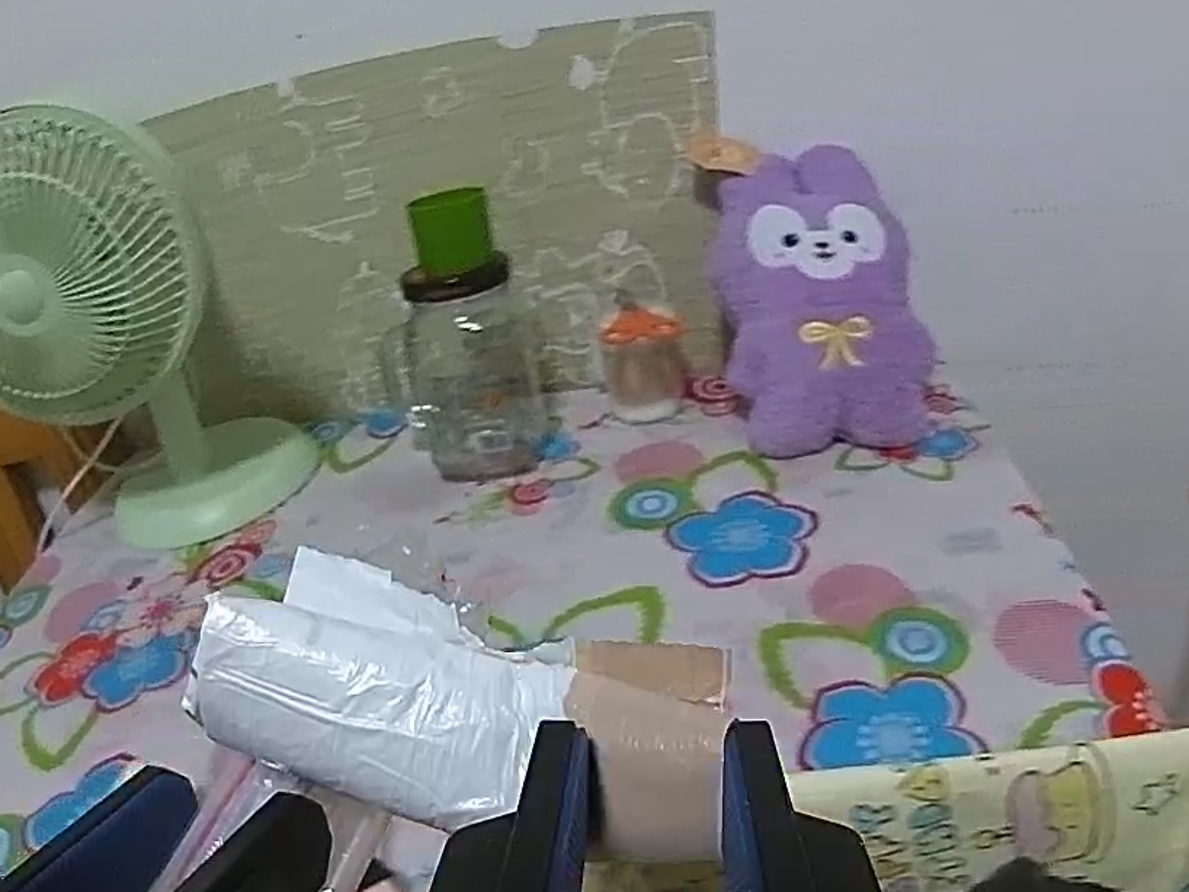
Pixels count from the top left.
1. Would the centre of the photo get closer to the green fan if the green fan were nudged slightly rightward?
Yes
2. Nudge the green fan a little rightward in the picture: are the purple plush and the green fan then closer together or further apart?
Closer together
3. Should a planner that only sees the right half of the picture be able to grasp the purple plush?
Yes
